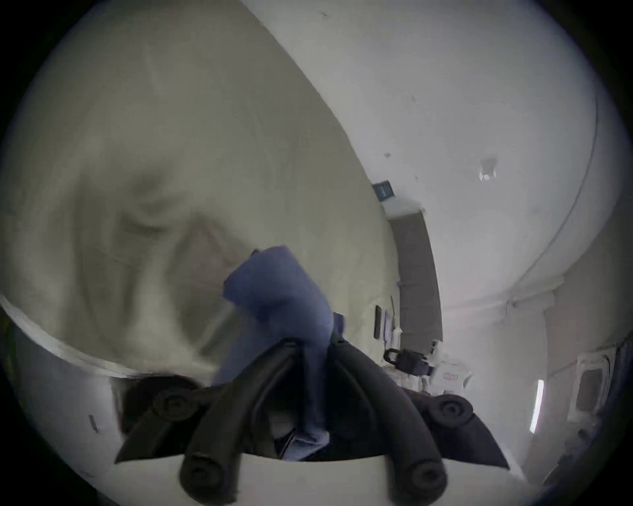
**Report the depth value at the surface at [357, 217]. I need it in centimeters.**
About 79.6 centimeters

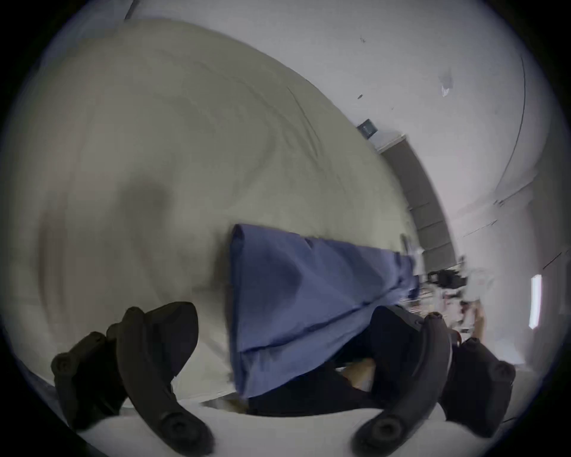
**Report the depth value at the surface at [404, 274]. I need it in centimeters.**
About 40.9 centimeters

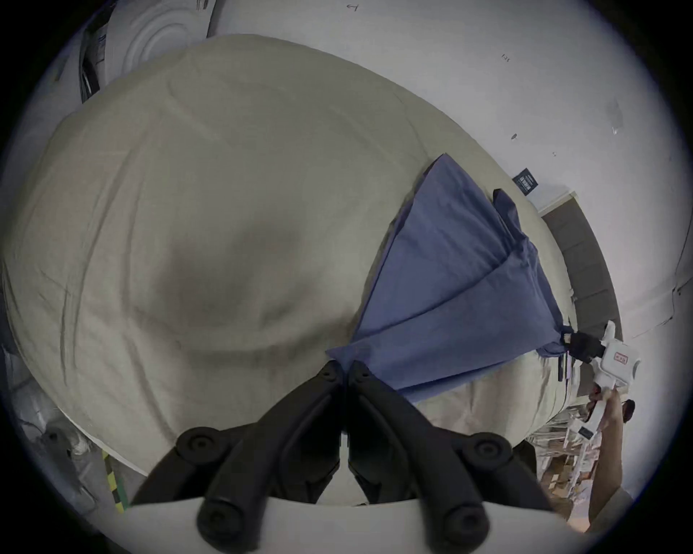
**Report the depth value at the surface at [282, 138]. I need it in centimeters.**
About 17.8 centimeters

